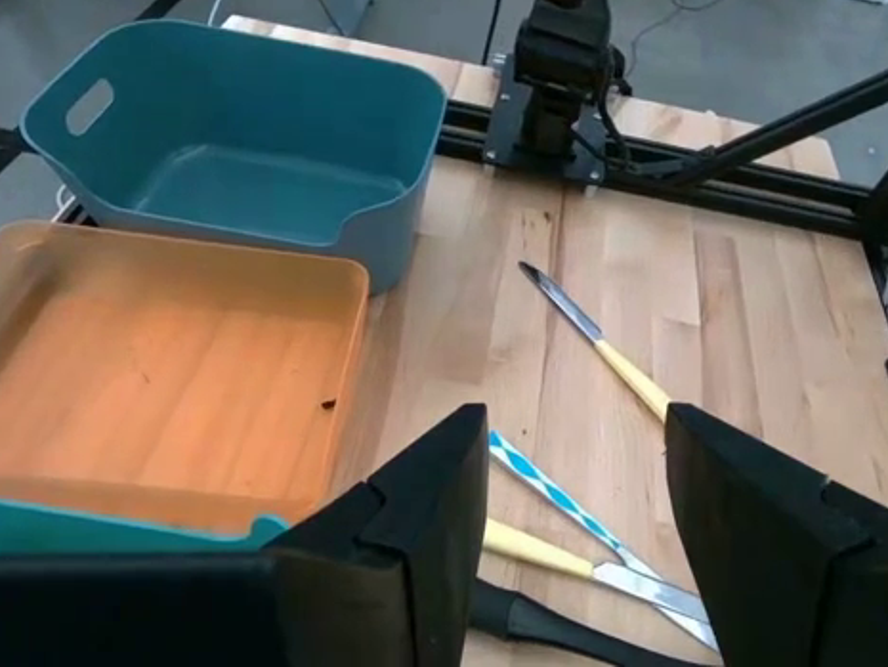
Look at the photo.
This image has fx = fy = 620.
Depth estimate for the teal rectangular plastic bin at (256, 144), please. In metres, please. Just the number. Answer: 0.584
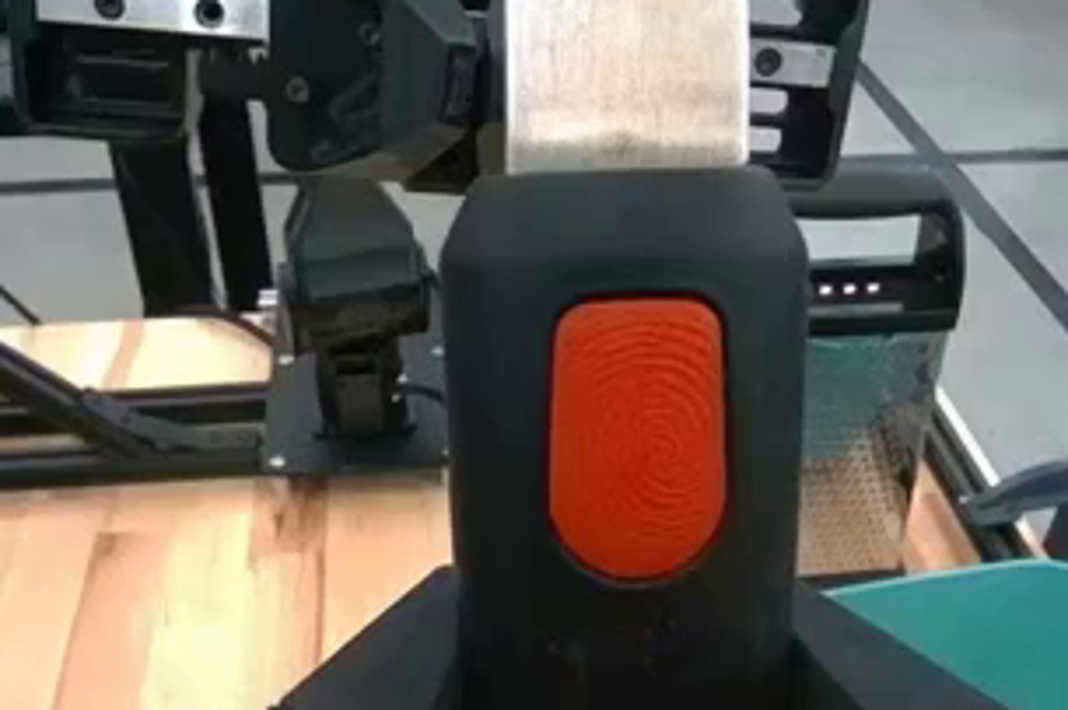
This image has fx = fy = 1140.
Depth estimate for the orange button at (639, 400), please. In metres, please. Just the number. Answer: 0.080
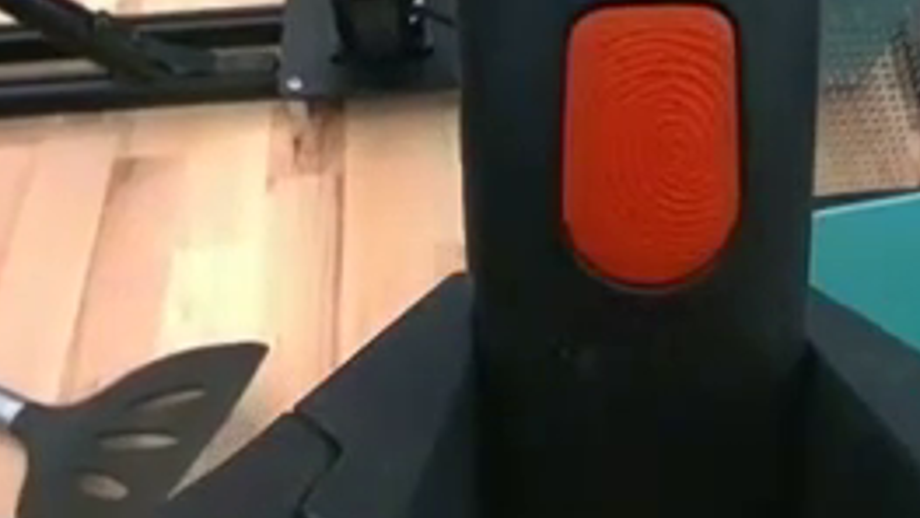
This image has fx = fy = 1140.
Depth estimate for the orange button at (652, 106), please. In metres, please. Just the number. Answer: 0.079
